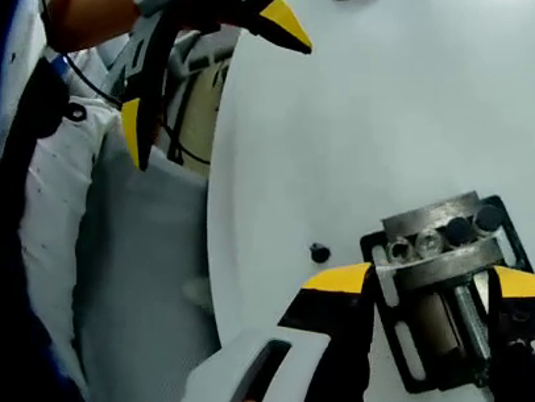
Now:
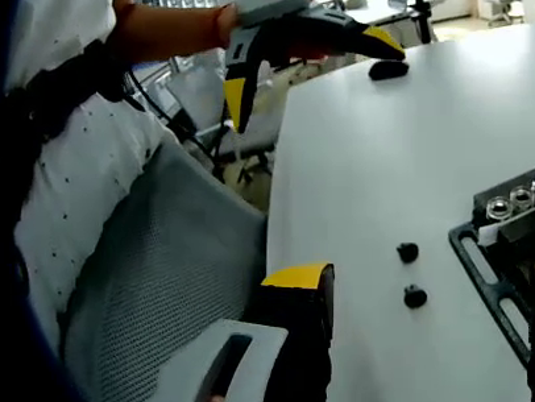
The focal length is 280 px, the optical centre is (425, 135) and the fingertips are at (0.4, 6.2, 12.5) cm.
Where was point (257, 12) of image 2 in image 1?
out of view
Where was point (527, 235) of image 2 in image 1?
[422, 286]
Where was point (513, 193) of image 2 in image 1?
[423, 230]
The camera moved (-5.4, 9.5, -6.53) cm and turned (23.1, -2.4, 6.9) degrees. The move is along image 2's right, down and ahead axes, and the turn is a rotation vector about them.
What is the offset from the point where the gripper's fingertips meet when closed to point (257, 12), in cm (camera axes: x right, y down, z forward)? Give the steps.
Match in image 1: out of view, so can't triangulate
Depth ≈ 21.7 cm
Right of the camera ≈ -16.3 cm
Down from the camera ≈ -11.9 cm
From the fingertips = (right, down, depth) - fingertips = (-16.3, -11.9, 21.7) - (0.4, 6.2, 12.5) = (-16.7, -18.1, 9.2) cm
Between the fingers? no
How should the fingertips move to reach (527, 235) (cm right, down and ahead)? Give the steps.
Match in image 1: (422, 286)
Lens distortion: noticeable, but triangulation still works here
With the camera's turn undone = (422, 286) rotated by (-23.1, 2.4, -6.9) degrees = (470, 485)
Disparity in y = 485 - 235 = 250 px
Pixels from centre = 485 - 135 = 350 px
Depth = (focal length * move down - pixels from centre * move ahead) / disparity = (280 * 9.5 - 350 * (-6.53)) / 250 = (2660 - (-2285.5)) / 250 = 4945.5 / 250 = 19.8 cm
Right of the camera ≈ 8.0 cm
Down from the camera ≈ 7.8 cm
From the fingertips = (right, down, depth) - fingertips = (8.0, 7.8, 19.8) - (0.4, 6.2, 12.5) = (7.6, 1.6, 7.3) cm
Between the fingers? no
